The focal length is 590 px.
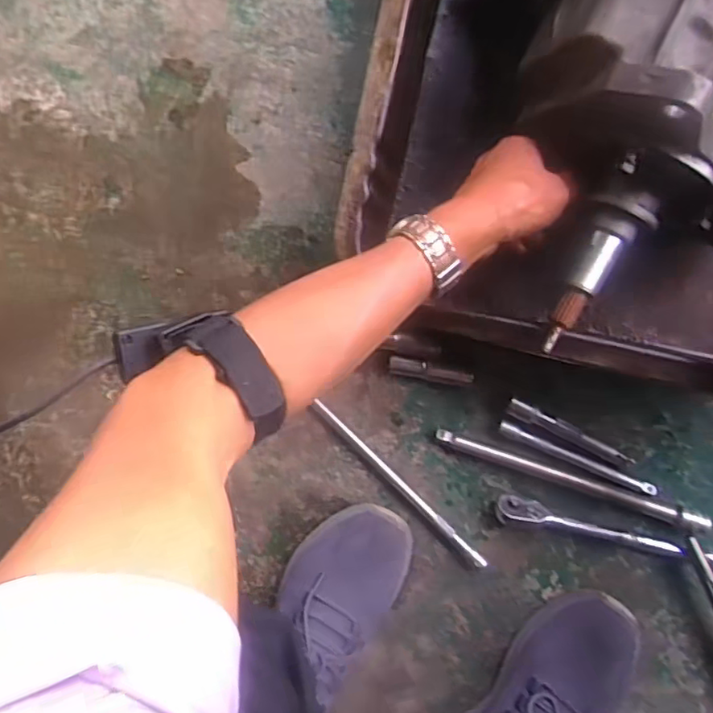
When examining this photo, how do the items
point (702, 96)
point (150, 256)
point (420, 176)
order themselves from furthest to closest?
point (150, 256), point (420, 176), point (702, 96)

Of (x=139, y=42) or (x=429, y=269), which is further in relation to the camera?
(x=139, y=42)

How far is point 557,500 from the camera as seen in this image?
1.806 feet

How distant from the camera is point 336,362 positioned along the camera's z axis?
0.319 meters

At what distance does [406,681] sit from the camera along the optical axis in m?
0.583

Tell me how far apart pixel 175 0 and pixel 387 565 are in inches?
23.19

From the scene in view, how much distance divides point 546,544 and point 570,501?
0.048 metres

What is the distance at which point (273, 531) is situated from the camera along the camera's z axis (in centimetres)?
60.1

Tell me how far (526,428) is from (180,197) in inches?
16.20

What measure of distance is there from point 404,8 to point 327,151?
156mm

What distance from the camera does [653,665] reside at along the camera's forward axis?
1.790 feet

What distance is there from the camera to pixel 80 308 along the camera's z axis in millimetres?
622

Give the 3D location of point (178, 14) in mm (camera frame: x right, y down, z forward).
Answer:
(-175, -336, 577)

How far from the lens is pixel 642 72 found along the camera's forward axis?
1.083 ft

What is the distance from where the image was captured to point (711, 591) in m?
0.521

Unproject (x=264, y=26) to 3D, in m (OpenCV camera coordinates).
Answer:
(-0.089, -0.321, 0.571)

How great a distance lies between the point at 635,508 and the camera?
1.755 ft

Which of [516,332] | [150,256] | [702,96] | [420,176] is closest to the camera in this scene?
[702,96]

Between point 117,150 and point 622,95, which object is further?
point 117,150

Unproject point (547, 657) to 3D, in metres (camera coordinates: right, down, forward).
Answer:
(0.183, 0.288, 0.559)

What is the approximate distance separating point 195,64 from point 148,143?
9.1 centimetres

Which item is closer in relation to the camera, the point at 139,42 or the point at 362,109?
the point at 362,109

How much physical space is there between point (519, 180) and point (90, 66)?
1.554 ft
